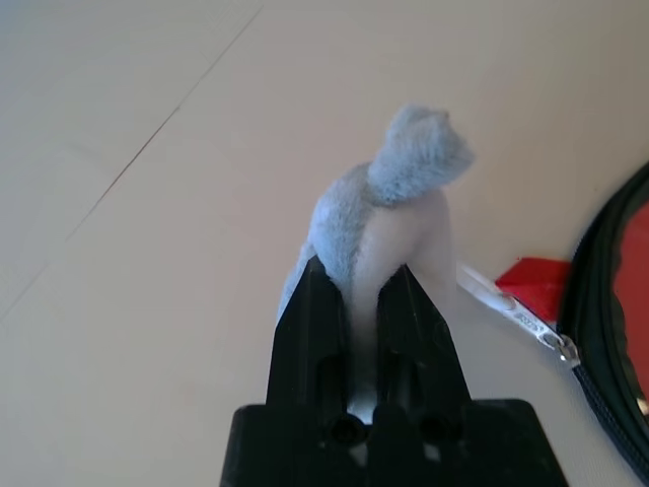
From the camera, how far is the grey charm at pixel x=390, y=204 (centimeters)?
The depth is 10.8 cm.
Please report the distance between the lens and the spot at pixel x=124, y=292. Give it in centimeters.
Estimated at 26.5 cm.
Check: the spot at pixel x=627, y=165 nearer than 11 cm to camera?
No.
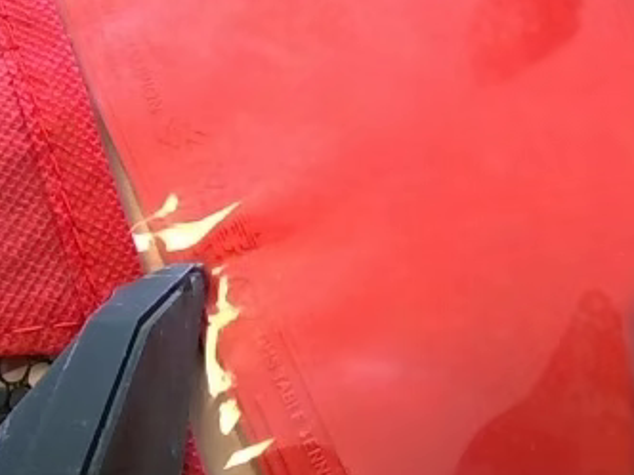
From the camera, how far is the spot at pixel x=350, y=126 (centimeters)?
The depth is 13.3 cm.
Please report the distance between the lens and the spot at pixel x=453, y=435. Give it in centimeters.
Estimated at 11.8 cm.
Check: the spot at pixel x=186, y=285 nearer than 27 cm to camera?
Yes.
